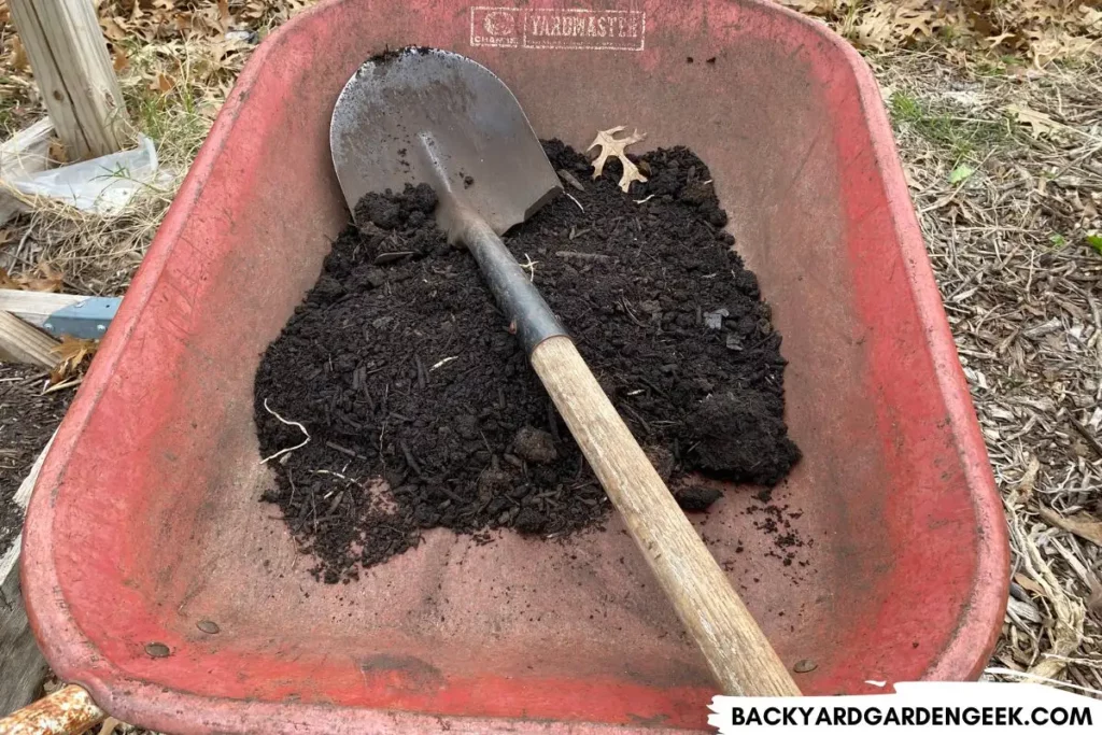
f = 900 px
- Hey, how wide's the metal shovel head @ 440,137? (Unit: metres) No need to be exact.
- 0.21 metres
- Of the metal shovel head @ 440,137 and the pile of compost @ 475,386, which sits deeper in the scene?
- the metal shovel head
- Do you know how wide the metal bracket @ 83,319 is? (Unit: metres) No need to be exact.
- 0.04 metres
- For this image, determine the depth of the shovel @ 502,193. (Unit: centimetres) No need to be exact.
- 100 centimetres
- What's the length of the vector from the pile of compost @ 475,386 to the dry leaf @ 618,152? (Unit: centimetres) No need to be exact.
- 40 centimetres
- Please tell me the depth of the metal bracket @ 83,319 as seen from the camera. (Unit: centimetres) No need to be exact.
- 102 centimetres
